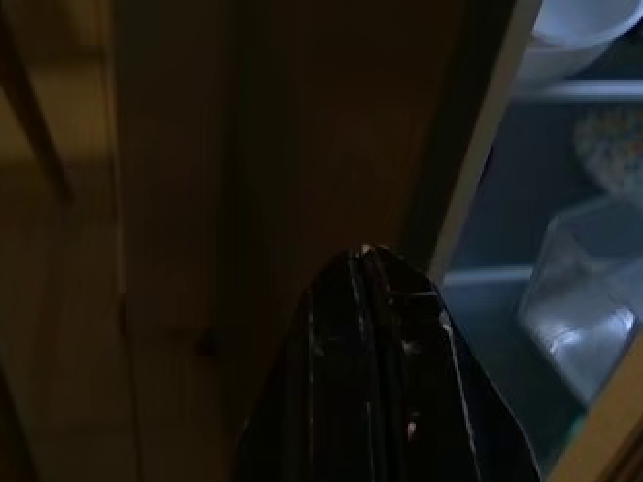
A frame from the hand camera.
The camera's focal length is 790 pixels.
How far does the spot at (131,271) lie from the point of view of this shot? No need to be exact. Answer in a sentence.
Relative to the camera, the spot at (131,271) sits at a depth of 100 centimetres.
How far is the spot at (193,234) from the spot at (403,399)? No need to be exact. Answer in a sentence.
The direct distance between the spot at (193,234) and the spot at (403,399) works out to 91 centimetres.
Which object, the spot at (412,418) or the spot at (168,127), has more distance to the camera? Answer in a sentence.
In terms of distance to the camera, between the spot at (412,418) and the spot at (168,127) the larger belongs to the spot at (168,127).
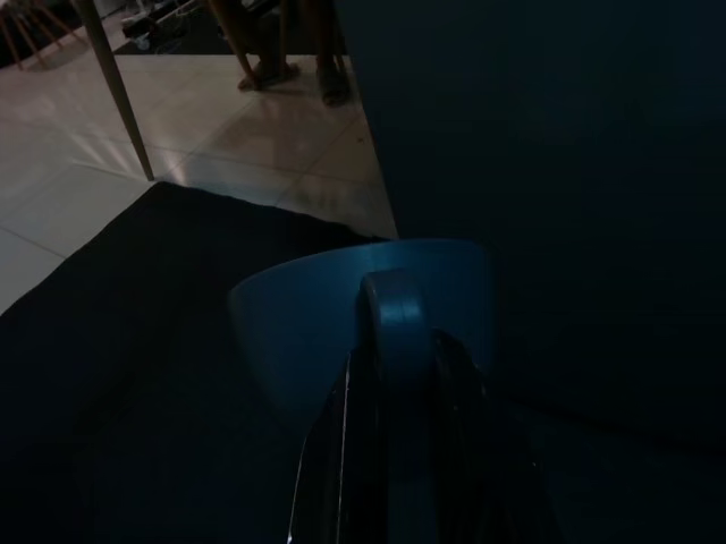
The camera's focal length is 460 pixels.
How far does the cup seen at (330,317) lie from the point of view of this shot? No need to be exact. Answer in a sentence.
Relative to the camera, the cup seen at (330,317) sits at a depth of 11 centimetres.
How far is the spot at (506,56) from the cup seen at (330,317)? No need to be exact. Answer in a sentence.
The direct distance between the spot at (506,56) and the cup seen at (330,317) works out to 31 centimetres.
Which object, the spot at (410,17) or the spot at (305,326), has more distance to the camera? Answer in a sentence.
In terms of distance to the camera, between the spot at (410,17) and the spot at (305,326) the larger belongs to the spot at (410,17).
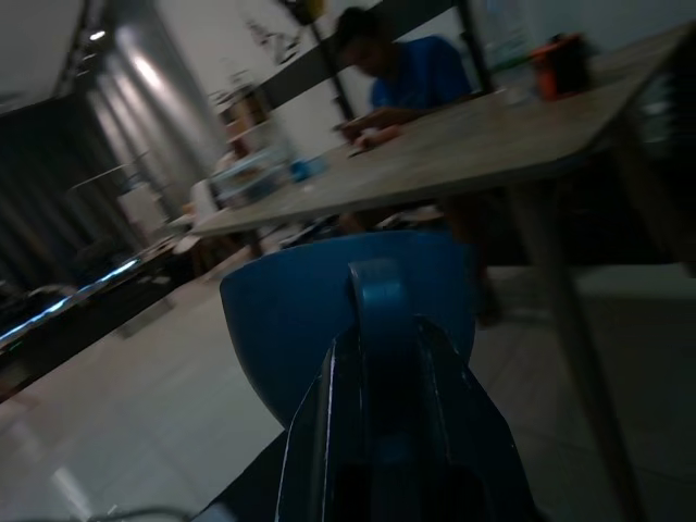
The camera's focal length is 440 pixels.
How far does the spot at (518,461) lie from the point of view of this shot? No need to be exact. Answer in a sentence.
Relative to the camera, the spot at (518,461) sits at a depth of 7 centimetres.
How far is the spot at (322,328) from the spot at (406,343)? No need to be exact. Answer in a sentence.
The direct distance between the spot at (322,328) and the spot at (406,343) works out to 3 centimetres.
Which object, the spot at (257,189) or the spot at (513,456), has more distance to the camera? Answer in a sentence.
In terms of distance to the camera, between the spot at (257,189) and the spot at (513,456) the larger belongs to the spot at (257,189).
